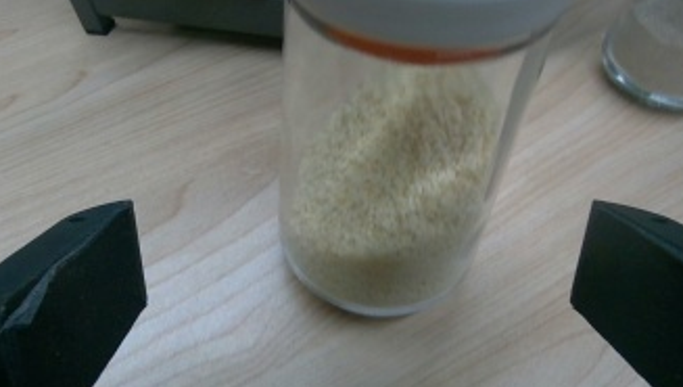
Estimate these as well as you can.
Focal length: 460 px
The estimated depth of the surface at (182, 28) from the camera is 0.276 meters.
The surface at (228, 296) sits 0.174 meters from the camera.
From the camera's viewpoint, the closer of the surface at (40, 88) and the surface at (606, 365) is the surface at (606, 365).
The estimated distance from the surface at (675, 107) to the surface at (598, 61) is 0.049 meters.
